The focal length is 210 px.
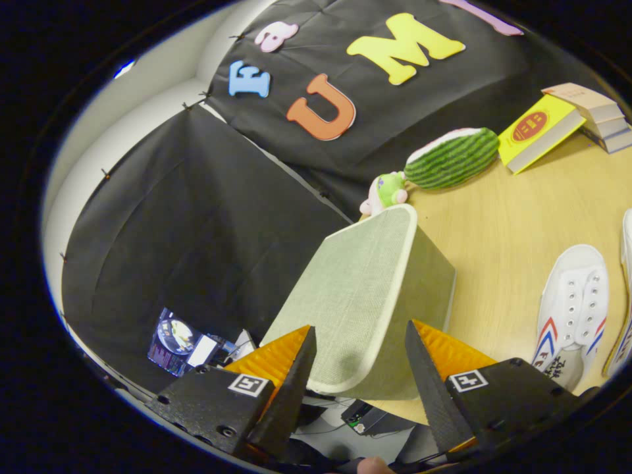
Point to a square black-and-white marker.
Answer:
[248,386]

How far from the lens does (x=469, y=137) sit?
1.153 ft

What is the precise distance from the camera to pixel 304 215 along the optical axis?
1.137 meters

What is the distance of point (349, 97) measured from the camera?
61.2cm

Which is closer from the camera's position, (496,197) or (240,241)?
(496,197)

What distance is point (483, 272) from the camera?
251 millimetres

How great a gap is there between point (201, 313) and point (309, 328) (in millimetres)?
1157

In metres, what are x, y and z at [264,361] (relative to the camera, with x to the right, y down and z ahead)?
(-0.031, 0.075, 0.092)

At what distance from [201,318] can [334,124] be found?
129.9 cm

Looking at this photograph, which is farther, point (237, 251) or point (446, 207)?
point (237, 251)

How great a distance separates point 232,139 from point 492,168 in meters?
1.173

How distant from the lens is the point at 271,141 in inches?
37.45

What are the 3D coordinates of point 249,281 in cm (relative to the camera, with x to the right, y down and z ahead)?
(-37.1, 26.9, 109.3)

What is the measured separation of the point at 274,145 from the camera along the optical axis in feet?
3.171

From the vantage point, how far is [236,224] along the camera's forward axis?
104.2 centimetres

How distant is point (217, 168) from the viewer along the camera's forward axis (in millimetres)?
975

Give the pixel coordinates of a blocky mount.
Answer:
(208,407)

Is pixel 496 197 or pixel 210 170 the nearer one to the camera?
pixel 496 197

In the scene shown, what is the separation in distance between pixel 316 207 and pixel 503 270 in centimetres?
99.9
